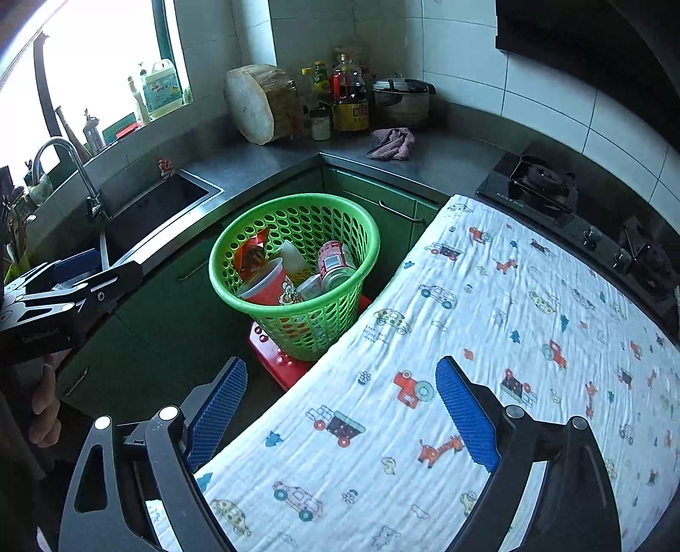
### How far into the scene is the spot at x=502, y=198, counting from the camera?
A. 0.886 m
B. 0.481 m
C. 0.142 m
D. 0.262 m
B

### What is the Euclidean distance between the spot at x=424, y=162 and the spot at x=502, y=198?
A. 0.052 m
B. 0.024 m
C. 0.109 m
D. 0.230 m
D

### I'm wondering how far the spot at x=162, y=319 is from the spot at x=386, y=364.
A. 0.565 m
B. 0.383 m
A

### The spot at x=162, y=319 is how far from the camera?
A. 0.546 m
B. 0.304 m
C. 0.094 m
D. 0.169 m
A

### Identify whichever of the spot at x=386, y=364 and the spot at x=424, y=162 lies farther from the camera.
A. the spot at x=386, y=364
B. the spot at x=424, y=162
B

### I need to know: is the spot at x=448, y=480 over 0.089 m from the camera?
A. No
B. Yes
B

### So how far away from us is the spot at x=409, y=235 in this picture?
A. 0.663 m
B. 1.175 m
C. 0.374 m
A

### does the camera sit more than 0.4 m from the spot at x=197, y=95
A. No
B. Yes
B

